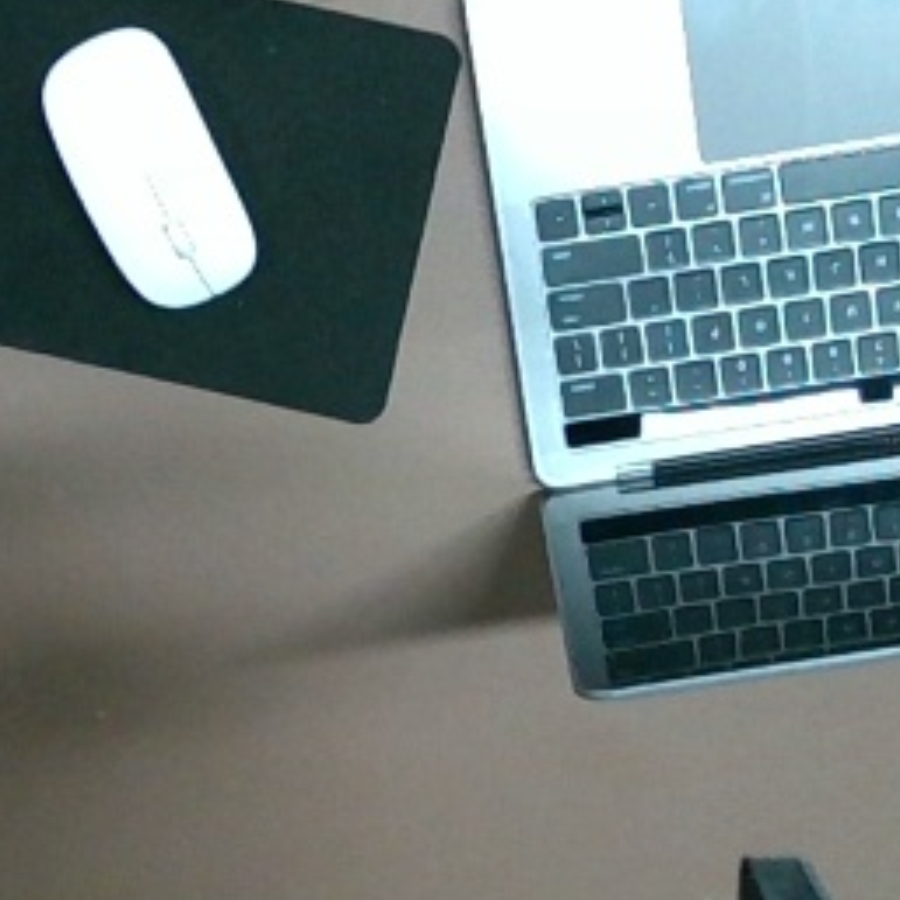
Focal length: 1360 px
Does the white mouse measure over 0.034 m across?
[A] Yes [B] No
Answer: [A] Yes
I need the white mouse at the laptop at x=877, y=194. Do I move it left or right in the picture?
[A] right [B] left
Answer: [A] right
